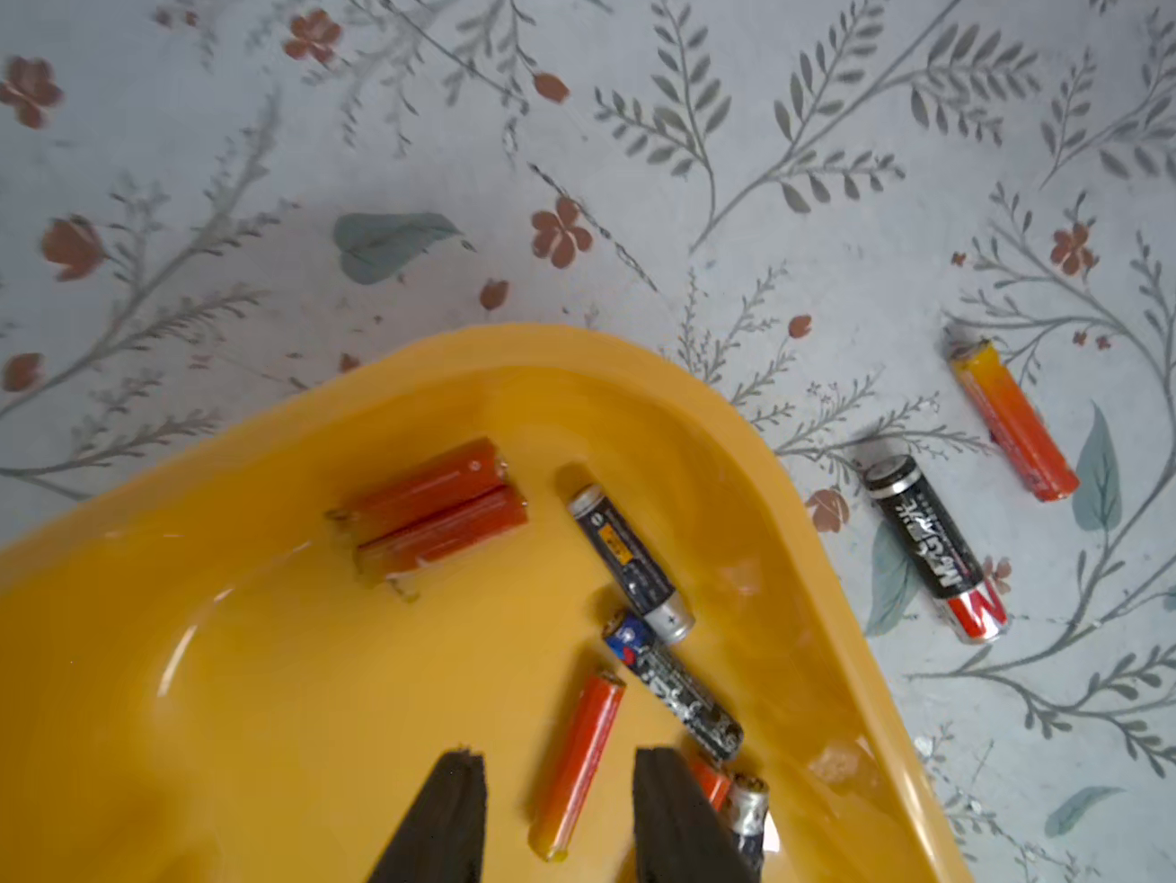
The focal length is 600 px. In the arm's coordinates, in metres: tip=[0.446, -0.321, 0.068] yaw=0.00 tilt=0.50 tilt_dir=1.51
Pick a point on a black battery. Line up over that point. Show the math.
Black battery: pixel (631, 637)
Where the gripper would land: (568, 662)
Offset right in the picture ≈ 0.015 m
Offset up in the picture ≈ 0.006 m
Picture right, in the arm's axes = (cos(yaw), sin(yaw)) = (cos(0.00), sin(0.00)) = (1.000, 0.000)
Picture up, in the arm's axes = (-sin(yaw), cos(yaw)) = (0.000, 1.000)
Move = offset right · picture right + offset up · picture up = 0.015 · (1.000, 0.000) + 0.006 · (0.000, 1.000) = (0.015, 0.006) m
New position = tip + move = (0.446, -0.321) + (0.015, 0.006) = (0.461, -0.315) m
Distance to move = √(0.015² + 0.006²) = 0.016 m
Lined up to begin with (within 0.02 m)? 0.016 < 0.02, so yes
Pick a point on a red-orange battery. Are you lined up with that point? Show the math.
Red-orange battery: pixel (493, 514)
Where the gripper would land: (568, 662)
Offset right in the picture ≈ -0.019 m
Offset up in the picture ≈ 0.035 m
Picture right, in the arm's axes = (cos(yaw), sin(yaw)) = (cos(0.00), sin(0.00)) = (1.000, 0.000)
Picture up, in the arm's axes = (-sin(yaw), cos(yaw)) = (0.000, 1.000)
Move = offset right · picture right + offset up · picture up = -0.019 · (1.000, 0.000) + 0.035 · (0.000, 1.000) = (-0.019, 0.035) m
New position = tip + move = (0.446, -0.321) + (-0.019, 0.035) = (0.427, -0.286) m
Distance to move = √((-0.019)² + 0.035²) = 0.040 m
Lined up (within 0.02 m)? 0.040 ≥ 0.02, so no
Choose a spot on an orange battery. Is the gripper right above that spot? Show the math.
Orange battery: pixel (1021, 435)
Where the gripper would land: (568, 662)
Offset right in the picture ≈ 0.116 m
Offset up in the picture ≈ 0.053 m
Picture right, in the arm's axes = (cos(yaw), sin(yaw)) = (cos(0.00), sin(0.00)) = (1.000, 0.000)
Picture up, in the arm's axes = (-sin(yaw), cos(yaw)) = (0.000, 1.000)
Move = offset right · picture right + offset up · picture up = 0.116 · (1.000, 0.000) + 0.053 · (0.000, 1.000) = (0.116, 0.053) m
New position = tip + move = (0.446, -0.321) + (0.116, 0.053) = (0.562, -0.268) m
Distance to move = √(0.116² + 0.053²) = 0.128 m
Lined up (within 0.02 m)? 0.128 ≥ 0.02, so no
